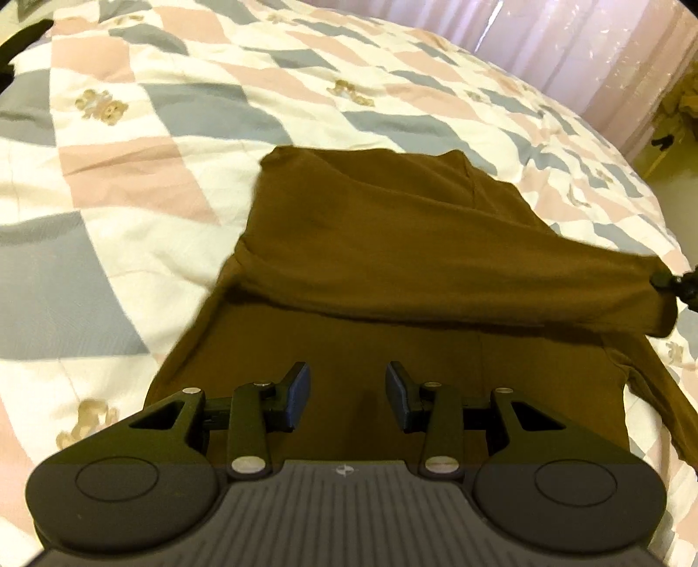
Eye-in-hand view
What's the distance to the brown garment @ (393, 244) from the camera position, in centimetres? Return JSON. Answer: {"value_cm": 25.8}
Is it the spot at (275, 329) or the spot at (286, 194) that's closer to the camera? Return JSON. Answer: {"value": "spot at (275, 329)"}
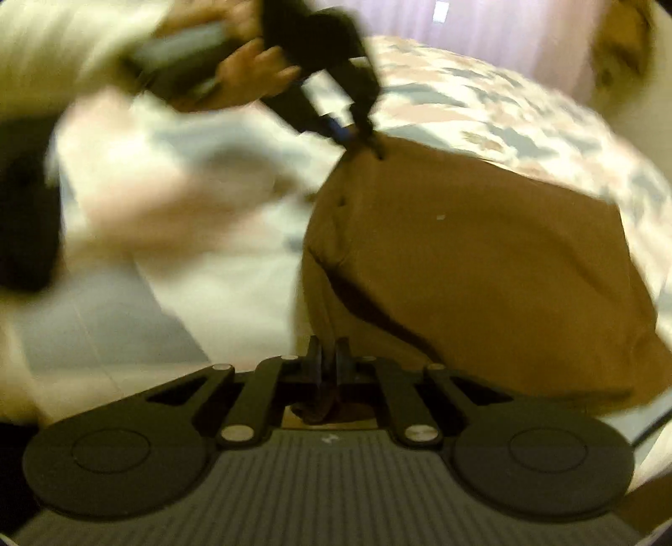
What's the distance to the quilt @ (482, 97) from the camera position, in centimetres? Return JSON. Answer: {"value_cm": 67.3}
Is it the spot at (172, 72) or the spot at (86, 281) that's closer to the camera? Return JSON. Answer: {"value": "spot at (172, 72)"}
